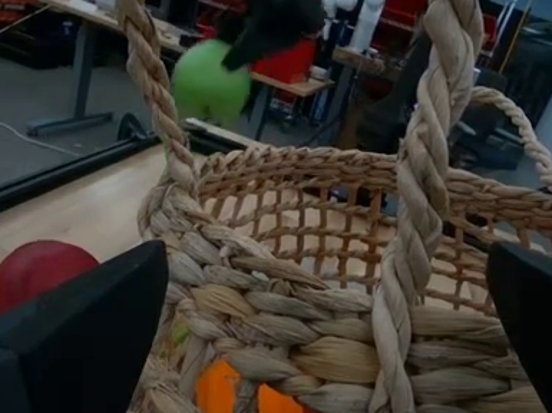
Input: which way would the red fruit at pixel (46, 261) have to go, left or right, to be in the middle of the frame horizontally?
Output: right
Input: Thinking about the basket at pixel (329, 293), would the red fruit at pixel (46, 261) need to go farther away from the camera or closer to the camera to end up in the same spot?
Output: closer
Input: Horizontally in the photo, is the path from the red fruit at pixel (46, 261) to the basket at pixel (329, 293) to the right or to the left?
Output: right
